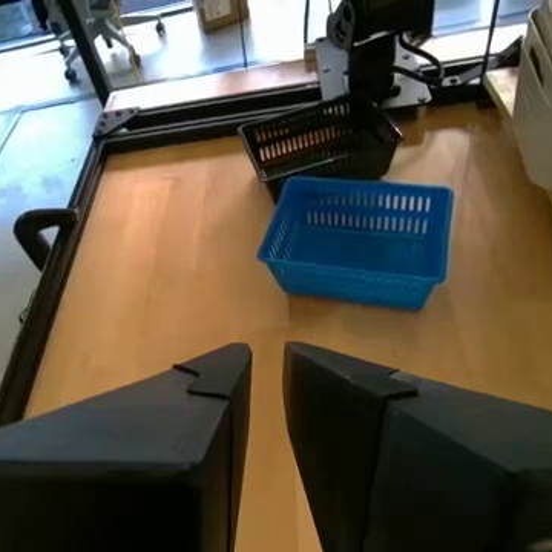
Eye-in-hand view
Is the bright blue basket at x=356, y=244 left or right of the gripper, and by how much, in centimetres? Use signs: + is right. 12.6
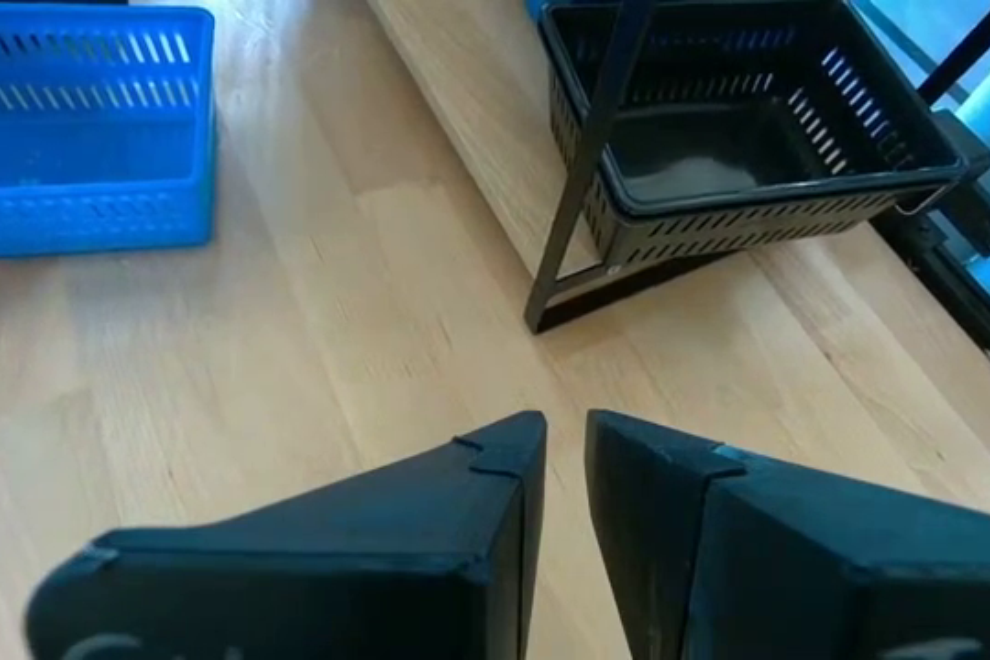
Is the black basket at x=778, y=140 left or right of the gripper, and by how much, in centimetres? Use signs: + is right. 13.0
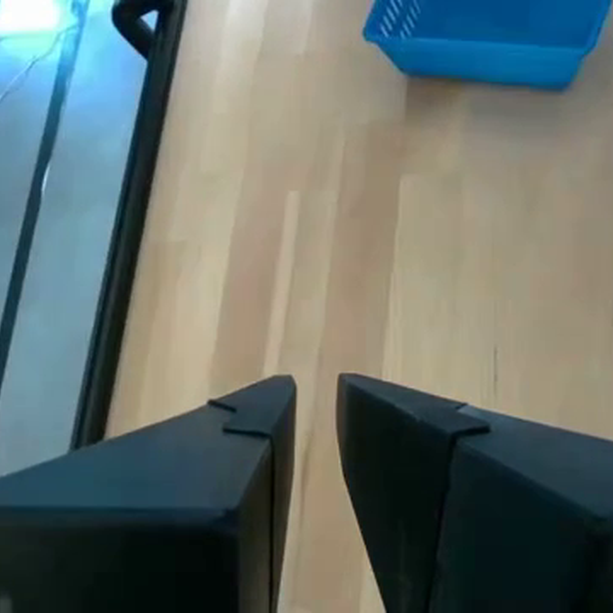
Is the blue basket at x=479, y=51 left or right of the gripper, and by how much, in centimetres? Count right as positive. 13.6
